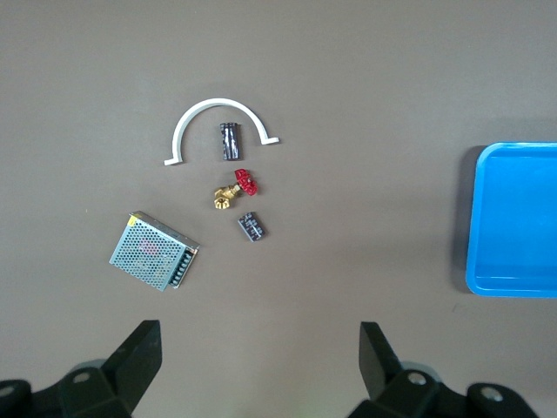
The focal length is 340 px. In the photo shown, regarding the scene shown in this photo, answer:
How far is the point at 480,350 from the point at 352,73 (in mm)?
561

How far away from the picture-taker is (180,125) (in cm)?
57.1

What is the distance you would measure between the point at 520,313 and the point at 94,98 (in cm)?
86.3

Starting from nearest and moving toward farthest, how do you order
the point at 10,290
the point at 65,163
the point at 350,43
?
1. the point at 350,43
2. the point at 65,163
3. the point at 10,290

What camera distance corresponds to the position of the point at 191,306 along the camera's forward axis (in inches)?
25.40

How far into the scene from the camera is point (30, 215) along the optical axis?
2.059 ft

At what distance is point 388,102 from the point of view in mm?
571

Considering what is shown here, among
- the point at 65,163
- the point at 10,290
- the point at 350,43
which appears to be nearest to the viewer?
the point at 350,43

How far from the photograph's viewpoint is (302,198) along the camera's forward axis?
1.977ft

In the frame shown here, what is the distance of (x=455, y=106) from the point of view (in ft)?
1.861

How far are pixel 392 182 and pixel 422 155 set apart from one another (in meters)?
0.068

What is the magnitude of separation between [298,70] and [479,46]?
0.989 ft

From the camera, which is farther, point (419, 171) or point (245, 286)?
point (245, 286)

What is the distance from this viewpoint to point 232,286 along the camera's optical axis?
2.083 ft

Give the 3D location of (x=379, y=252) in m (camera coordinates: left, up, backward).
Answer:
(-0.177, -0.071, -0.612)

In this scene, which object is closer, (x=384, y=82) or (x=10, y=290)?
(x=384, y=82)

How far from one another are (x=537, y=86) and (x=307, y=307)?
0.547 m

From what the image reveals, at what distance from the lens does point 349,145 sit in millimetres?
584

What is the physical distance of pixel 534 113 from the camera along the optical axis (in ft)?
1.850

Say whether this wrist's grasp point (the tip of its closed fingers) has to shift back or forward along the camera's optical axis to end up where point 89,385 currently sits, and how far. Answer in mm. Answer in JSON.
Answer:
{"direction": "back", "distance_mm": 64}

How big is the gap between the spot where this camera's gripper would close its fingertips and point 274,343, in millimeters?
520

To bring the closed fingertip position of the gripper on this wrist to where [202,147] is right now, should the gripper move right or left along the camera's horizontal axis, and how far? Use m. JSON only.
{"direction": "left", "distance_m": 0.129}

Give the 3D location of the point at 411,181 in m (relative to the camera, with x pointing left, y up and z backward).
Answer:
(-0.228, 0.055, -0.590)

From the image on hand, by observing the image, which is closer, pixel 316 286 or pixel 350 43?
pixel 350 43

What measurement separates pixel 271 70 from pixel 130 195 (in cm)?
33.8

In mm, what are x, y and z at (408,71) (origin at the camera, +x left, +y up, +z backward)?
(-213, 236, -562)

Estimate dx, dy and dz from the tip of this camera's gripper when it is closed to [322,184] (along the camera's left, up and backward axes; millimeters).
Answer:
(-83, 113, -433)
